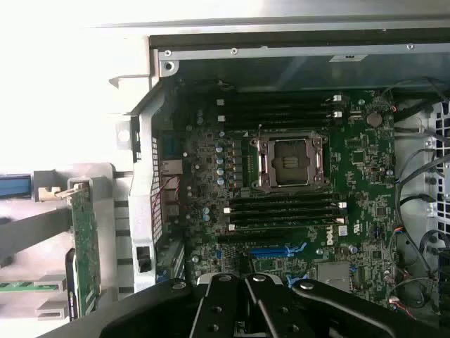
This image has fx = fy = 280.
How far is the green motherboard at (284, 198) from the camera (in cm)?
36.9
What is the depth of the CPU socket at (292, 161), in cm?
36.8
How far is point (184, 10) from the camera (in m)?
0.365
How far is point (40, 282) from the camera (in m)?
0.346
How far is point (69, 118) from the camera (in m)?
0.370
